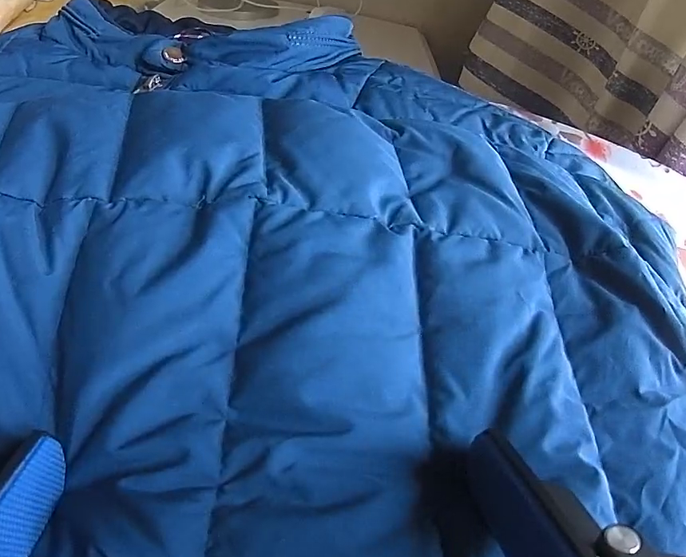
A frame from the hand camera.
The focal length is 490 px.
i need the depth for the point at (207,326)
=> 119 mm
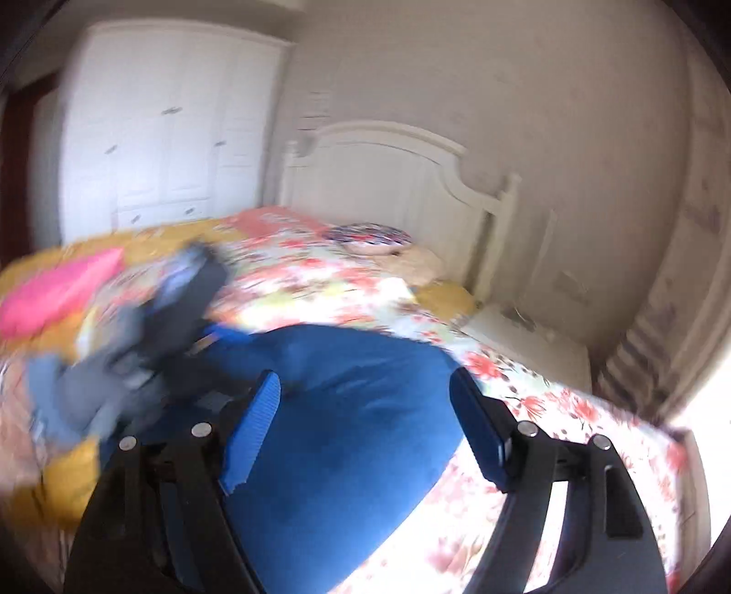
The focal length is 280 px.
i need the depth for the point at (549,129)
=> 797 mm
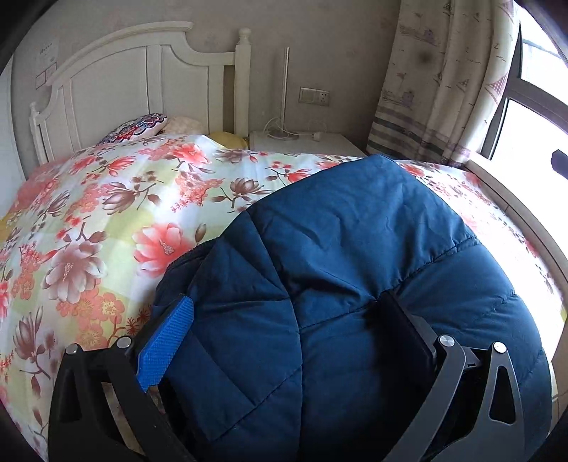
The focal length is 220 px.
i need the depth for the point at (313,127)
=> 1077 mm
